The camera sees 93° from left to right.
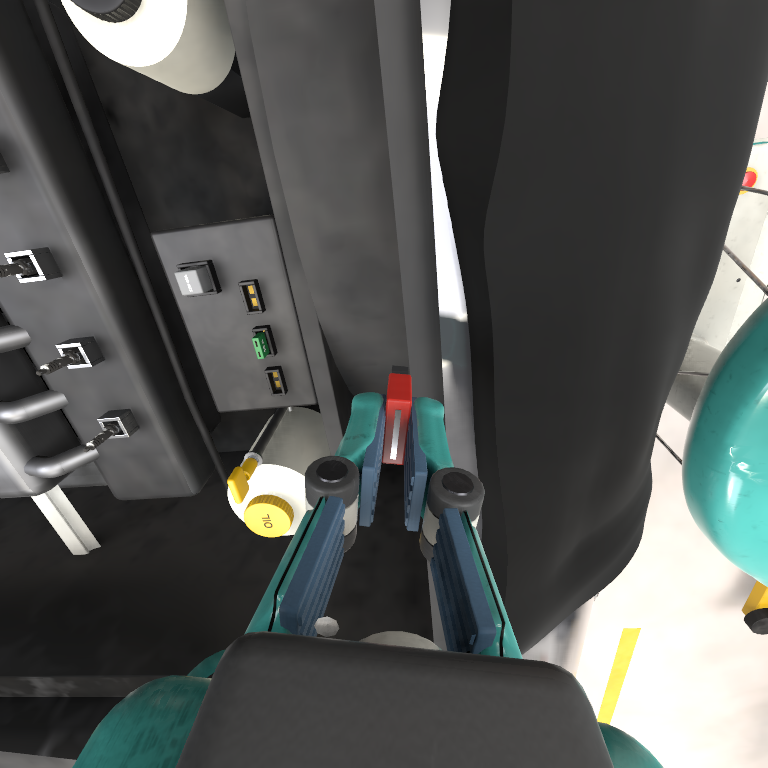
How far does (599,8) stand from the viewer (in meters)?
0.14

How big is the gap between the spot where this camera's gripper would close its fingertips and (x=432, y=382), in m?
0.09

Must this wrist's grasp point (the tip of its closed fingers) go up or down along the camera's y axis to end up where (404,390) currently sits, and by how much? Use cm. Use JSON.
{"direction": "up", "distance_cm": 1.9}

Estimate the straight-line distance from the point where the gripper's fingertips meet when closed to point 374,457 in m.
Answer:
0.03

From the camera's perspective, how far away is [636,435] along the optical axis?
0.27m

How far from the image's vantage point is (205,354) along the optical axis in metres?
0.51

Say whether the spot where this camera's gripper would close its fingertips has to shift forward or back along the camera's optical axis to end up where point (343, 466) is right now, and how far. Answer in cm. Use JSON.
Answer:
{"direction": "back", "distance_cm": 3.4}

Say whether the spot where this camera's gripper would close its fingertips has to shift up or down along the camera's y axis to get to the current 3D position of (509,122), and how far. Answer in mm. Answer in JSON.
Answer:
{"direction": "up", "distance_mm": 116}

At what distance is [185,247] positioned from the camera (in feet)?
1.47

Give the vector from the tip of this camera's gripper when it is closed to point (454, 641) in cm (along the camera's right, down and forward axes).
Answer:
(1.1, 3.4, -5.6)

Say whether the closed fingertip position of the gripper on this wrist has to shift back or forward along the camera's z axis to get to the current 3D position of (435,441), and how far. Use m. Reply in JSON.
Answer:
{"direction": "back", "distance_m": 0.019}

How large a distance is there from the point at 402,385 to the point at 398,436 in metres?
0.02

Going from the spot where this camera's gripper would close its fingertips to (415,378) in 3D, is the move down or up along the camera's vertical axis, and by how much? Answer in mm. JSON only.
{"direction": "up", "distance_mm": 25}

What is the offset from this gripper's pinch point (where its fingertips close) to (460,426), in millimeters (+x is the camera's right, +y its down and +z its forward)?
(41, 3, 80)

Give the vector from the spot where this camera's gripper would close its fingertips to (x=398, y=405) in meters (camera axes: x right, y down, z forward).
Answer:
(0.001, -0.014, -0.006)

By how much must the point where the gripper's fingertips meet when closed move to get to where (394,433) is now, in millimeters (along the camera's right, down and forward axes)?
(0, -3, -1)

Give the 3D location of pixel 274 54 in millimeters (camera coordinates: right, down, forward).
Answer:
(-75, -224, 249)

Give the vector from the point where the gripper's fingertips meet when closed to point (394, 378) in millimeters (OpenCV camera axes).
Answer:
(0, -24, 8)
